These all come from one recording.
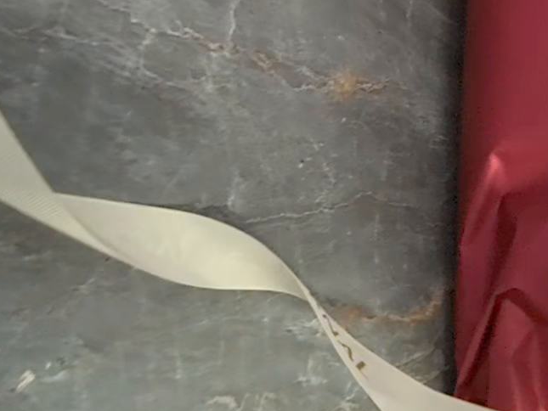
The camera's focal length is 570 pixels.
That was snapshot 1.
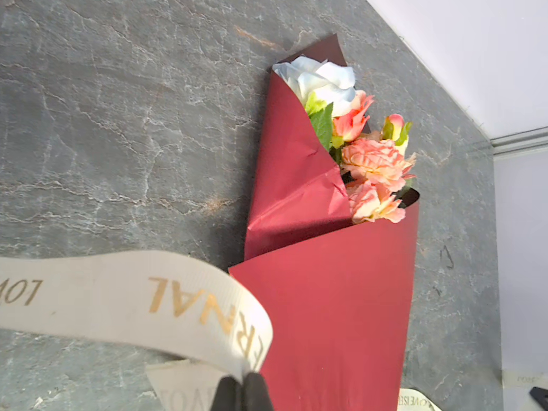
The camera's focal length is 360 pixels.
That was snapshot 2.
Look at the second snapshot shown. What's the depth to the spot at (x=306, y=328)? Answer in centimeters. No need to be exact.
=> It's 31 cm away.
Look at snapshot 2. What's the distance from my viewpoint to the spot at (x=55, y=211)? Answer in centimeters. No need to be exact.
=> It's 22 cm away.
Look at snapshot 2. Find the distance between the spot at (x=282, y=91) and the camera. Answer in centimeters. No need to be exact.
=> I'd estimate 33 cm.
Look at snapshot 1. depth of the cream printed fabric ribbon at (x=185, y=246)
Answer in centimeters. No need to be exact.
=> Approximately 21 cm.
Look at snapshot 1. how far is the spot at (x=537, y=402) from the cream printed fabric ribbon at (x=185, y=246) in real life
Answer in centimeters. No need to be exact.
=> My estimate is 17 cm.
